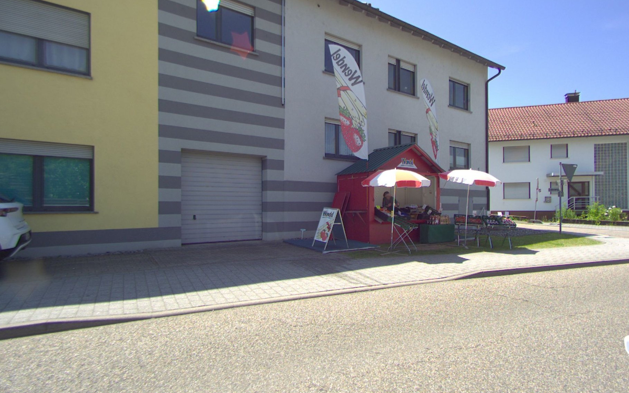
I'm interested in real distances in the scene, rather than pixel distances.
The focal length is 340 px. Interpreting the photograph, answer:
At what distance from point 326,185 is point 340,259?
429 cm

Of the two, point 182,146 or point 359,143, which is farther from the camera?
point 359,143

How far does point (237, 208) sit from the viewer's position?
32.7ft

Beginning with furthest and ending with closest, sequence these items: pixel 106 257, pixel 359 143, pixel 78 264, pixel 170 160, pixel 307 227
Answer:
pixel 307 227 → pixel 359 143 → pixel 170 160 → pixel 106 257 → pixel 78 264

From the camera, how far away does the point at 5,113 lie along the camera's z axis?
681cm

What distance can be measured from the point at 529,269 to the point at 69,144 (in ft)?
34.1

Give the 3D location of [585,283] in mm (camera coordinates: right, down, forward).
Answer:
(4946, 1537, 6220)

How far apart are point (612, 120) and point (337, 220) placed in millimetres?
27743

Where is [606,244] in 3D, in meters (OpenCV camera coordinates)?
(9.09, 1.42, 10.62)

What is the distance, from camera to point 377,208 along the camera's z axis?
33.8 ft

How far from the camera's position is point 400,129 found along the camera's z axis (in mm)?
13737

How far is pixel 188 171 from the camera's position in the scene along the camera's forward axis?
30.2 ft

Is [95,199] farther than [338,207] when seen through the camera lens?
No

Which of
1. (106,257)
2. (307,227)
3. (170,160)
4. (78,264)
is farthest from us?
(307,227)

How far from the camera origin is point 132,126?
8.12m

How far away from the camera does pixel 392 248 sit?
29.5 ft

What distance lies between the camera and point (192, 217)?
9.24m

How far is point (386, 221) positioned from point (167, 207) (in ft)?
19.7

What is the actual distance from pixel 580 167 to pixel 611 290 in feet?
81.5

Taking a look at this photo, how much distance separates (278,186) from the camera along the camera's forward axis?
10359 mm

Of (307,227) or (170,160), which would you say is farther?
(307,227)

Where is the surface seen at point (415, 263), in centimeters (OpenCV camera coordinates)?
(218, 139, 730)

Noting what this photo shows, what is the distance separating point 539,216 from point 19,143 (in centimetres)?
3026
